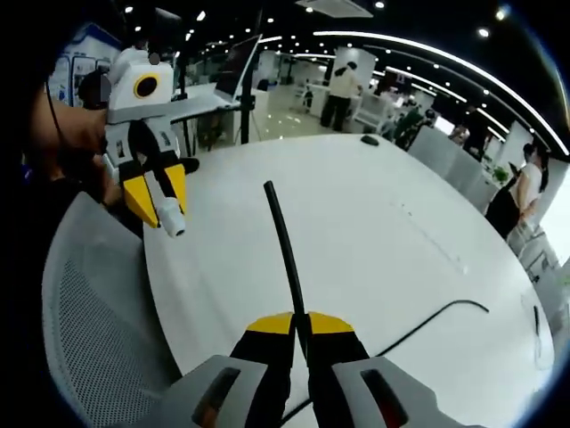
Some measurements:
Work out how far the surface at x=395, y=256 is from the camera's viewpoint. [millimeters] 344
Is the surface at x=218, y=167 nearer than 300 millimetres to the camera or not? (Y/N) N.
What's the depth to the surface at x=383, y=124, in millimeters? 2379
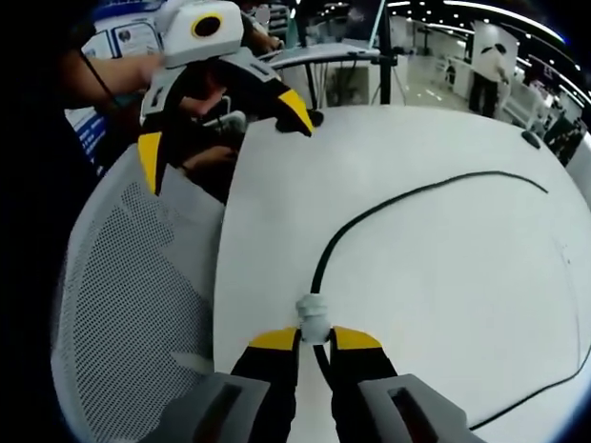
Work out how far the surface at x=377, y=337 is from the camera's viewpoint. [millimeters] 151
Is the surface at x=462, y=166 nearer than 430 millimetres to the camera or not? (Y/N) Y.
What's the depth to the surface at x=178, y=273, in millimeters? 204
